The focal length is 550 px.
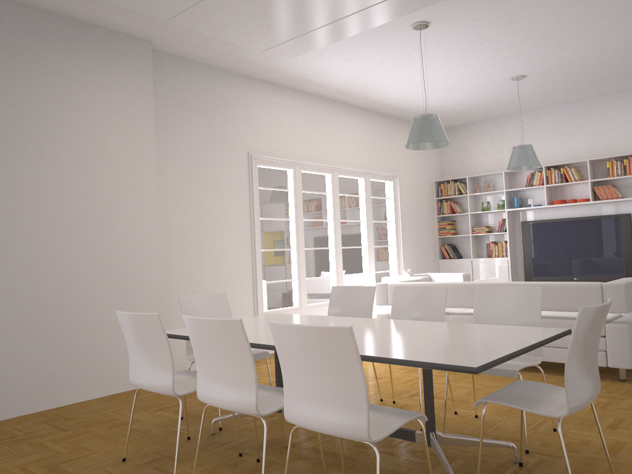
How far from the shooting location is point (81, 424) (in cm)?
418

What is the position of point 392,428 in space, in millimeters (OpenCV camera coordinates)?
(325, 856, 2313)

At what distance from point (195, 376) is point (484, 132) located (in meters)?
7.96

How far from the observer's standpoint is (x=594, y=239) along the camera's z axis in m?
8.53

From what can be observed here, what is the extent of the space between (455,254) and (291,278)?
392 cm

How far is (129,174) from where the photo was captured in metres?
5.38

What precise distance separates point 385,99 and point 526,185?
286 cm

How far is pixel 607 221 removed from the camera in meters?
8.40

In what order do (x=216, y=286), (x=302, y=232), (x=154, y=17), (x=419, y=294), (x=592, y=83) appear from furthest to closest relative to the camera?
(x=592, y=83) → (x=302, y=232) → (x=216, y=286) → (x=154, y=17) → (x=419, y=294)

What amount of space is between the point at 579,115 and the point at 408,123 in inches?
108

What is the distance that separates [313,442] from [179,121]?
3.91 m

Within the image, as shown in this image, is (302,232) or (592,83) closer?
(302,232)

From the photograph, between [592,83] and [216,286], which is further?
[592,83]

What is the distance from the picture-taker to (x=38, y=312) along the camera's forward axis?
4.66 m

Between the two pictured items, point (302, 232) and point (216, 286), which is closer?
point (216, 286)

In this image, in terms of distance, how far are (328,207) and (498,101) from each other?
3.29m

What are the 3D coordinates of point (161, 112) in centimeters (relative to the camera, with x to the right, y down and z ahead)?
(-167, -122, 591)

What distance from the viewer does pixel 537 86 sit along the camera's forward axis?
7.92 metres

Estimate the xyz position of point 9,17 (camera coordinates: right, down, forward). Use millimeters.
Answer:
(-2605, -1768, 4652)

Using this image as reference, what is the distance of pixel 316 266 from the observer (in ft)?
25.2

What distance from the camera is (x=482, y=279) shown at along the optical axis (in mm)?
9514

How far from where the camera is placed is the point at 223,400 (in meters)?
2.72

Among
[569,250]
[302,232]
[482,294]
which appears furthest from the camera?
[569,250]
